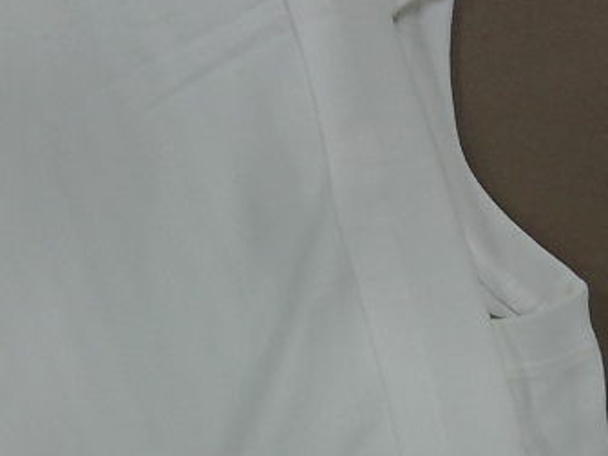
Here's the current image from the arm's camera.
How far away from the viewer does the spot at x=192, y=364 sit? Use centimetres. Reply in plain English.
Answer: The spot at x=192, y=364 sits 40.4 cm from the camera.
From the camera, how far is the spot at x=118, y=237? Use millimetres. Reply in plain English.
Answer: The spot at x=118, y=237 has a depth from the camera of 431 mm.
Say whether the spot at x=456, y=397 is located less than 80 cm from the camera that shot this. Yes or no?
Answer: yes
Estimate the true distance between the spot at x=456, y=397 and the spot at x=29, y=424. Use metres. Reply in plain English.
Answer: The estimated distance from the spot at x=29, y=424 to the spot at x=456, y=397 is 0.230 m.
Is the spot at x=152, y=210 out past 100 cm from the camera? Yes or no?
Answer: no
